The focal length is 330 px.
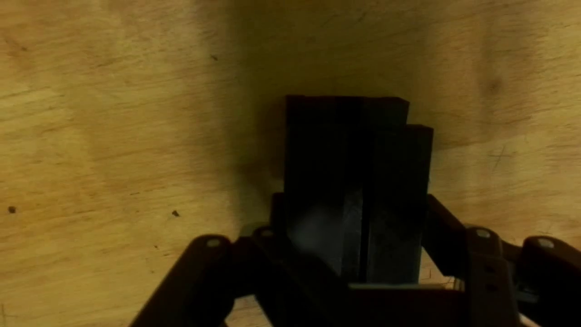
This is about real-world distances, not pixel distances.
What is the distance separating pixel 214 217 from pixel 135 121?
2.83 inches

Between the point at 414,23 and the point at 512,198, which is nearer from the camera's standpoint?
the point at 414,23

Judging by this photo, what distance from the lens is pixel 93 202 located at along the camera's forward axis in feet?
0.645

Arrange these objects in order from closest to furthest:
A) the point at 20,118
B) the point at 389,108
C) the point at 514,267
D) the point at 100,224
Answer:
the point at 514,267 < the point at 389,108 < the point at 20,118 < the point at 100,224

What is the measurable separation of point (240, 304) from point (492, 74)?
214 millimetres

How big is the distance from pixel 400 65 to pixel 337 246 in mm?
102

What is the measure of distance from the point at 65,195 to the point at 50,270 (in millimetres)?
57

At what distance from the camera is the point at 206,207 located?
0.203 m

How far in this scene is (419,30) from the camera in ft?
0.568

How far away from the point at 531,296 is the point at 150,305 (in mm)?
122

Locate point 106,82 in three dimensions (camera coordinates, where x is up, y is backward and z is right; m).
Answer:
(0.043, -0.172, -0.096)

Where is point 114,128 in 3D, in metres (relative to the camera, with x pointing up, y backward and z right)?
(0.020, -0.181, -0.096)

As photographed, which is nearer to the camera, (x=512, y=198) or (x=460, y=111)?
(x=460, y=111)

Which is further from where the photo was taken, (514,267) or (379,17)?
(379,17)

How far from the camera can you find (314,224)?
151 mm

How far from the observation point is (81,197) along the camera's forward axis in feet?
0.639

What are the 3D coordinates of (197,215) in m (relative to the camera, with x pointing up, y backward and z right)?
(-0.031, -0.205, -0.058)

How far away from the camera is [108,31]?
163 mm

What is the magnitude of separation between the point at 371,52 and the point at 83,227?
0.196 metres

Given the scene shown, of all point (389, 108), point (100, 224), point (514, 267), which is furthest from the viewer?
point (100, 224)

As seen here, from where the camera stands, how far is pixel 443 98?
18.8 cm

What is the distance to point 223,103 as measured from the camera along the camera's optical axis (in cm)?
18.0

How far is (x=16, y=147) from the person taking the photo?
0.594ft
